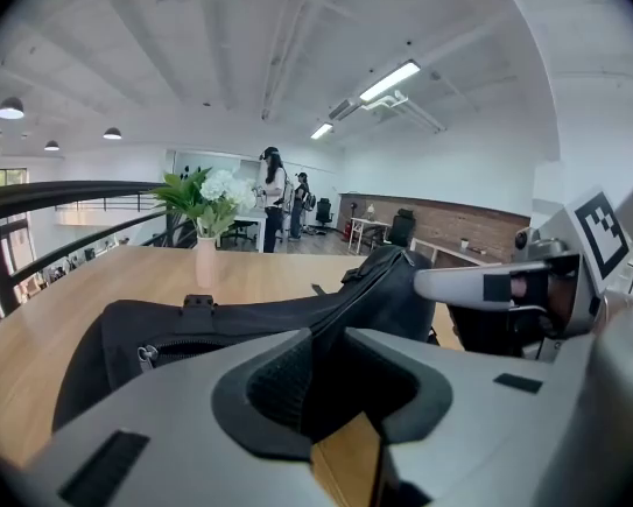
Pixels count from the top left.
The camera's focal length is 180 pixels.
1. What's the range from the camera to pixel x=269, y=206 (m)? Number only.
2.21
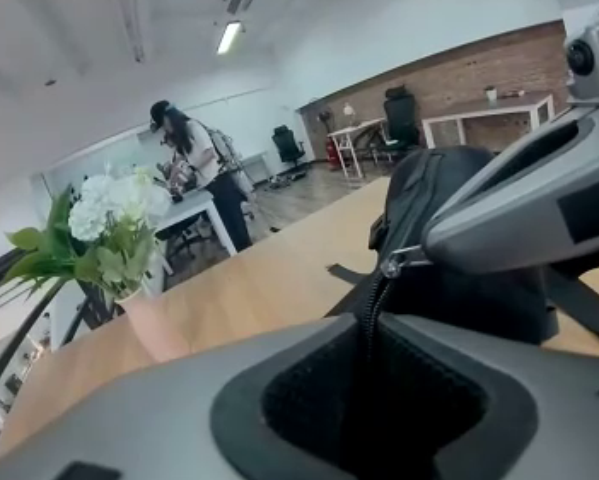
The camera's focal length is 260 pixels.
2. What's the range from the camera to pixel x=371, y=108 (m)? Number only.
3.48
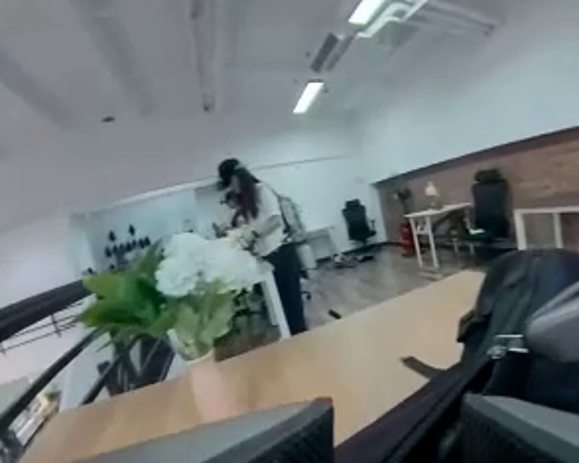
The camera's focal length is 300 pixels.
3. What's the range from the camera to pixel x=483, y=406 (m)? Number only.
0.08
